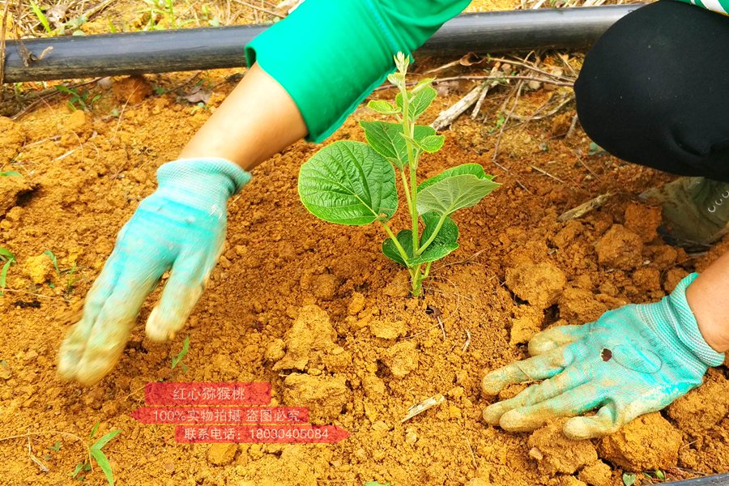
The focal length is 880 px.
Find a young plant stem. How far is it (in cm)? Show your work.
Pixel: (412, 168)
Opposite edges: (404, 83), (414, 288)
Apparent size = √((414 − 404)² + (288 − 83)²) = 205 px
Physical size ≈ 16.1 cm
Distance from the camera = focal length × physical size ÷ apparent size = 880 × 16.1 ÷ 205 = 69.1 cm
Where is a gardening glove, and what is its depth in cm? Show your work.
Pixel: (151, 255)
Opposite edges: (74, 378), (227, 161)
Apparent size = √((227 − 74)² + (378 − 161)²) = 266 px
Physical size ≈ 19.6 cm
Distance from the camera = focal length × physical size ÷ apparent size = 880 × 19.6 ÷ 266 = 64.8 cm
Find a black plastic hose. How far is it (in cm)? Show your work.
Pixel: (233, 43)
Opposite edges: (5, 67), (637, 4)
Apparent size = √((637 − 5)² + (67 − 4)²) = 635 px
Physical size ≈ 69.4 cm
Distance from the camera = focal length × physical size ÷ apparent size = 880 × 69.4 ÷ 635 = 96.2 cm
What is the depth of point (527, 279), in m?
0.781
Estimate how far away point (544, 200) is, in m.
0.879
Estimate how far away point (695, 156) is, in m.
0.719
